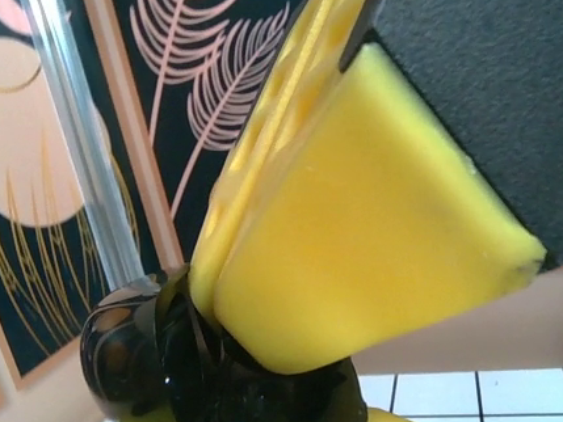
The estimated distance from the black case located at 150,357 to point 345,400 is 0.025 m.
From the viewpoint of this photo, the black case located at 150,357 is 0.061 m away.
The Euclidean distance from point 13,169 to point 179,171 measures 0.220 m.
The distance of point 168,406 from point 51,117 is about 0.783 m.
